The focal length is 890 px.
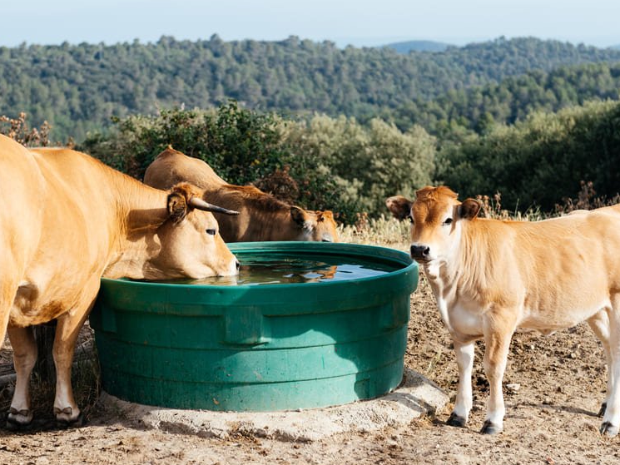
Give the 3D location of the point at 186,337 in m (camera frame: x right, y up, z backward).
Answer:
(-0.81, -0.69, -5.84)

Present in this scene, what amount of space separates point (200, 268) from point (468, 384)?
217cm

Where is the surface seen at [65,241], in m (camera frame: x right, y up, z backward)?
(-1.55, -0.06, -5.62)

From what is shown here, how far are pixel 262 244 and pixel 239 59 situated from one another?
2690 inches

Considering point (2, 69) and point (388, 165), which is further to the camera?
point (2, 69)

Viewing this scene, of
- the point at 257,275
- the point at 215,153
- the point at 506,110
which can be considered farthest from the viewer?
the point at 506,110

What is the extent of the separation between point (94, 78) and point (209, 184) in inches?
2095

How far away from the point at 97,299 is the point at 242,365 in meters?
1.24

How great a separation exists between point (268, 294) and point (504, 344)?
1612mm

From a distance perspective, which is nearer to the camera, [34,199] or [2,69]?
[34,199]

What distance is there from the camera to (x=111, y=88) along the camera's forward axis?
192ft

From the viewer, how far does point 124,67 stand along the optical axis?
64.5 meters

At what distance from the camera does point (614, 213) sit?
22.4ft

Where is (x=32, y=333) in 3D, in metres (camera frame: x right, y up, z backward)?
(-2.01, -0.73, -6.38)

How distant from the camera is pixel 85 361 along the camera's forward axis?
6936 mm

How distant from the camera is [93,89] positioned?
58.0m

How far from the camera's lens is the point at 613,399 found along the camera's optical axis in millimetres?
6211

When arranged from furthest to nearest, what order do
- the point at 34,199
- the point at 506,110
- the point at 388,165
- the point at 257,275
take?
1. the point at 506,110
2. the point at 388,165
3. the point at 257,275
4. the point at 34,199

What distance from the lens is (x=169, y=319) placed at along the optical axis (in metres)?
5.88

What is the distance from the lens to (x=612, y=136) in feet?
101

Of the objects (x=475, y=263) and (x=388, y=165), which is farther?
(x=388, y=165)

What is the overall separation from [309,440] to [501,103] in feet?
184

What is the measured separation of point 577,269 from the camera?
6214 mm
